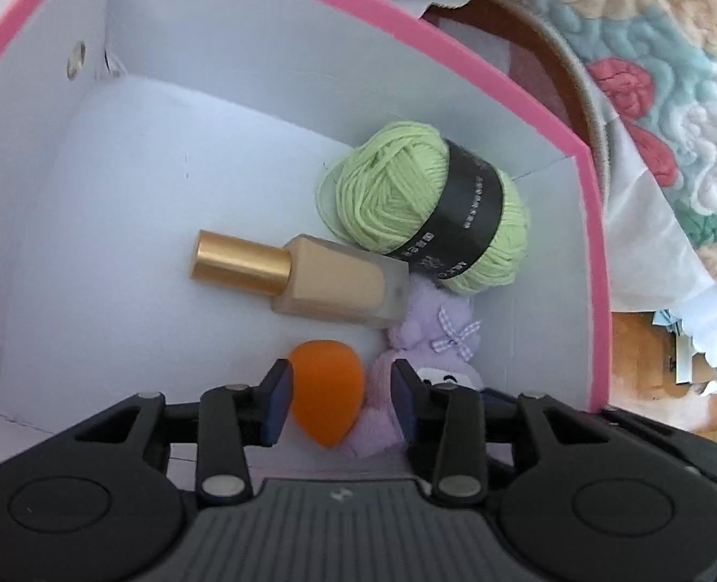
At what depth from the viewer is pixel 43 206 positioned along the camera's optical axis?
148 mm

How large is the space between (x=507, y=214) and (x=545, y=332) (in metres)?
0.074

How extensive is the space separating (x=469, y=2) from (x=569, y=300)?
0.203m

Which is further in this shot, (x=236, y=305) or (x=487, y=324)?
(x=487, y=324)

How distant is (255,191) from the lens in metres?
0.212

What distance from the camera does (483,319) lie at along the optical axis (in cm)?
26.5

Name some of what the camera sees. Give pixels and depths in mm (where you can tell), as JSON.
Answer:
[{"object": "gold cap", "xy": [241, 263], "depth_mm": 175}, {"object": "purple plush toy", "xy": [438, 326], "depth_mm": 222}, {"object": "green yarn ball", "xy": [421, 213], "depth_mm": 188}, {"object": "pink-rimmed white box", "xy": [448, 60], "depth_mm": 168}, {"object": "flowered quilt", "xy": [659, 51]}, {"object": "orange sponge egg", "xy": [327, 399], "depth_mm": 169}]

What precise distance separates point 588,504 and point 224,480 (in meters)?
0.063

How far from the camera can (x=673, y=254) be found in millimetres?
251

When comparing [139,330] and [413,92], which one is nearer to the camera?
[139,330]

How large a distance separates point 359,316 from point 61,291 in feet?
0.487

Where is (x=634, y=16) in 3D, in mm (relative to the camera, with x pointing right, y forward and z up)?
(144, 132, 137)

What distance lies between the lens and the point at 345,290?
196 millimetres

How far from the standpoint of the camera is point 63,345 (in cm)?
14.6

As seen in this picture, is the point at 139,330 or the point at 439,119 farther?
the point at 439,119

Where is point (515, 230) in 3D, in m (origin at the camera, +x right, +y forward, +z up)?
(0.088, 0.212, 0.033)

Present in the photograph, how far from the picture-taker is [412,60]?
0.171 m

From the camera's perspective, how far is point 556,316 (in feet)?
0.710
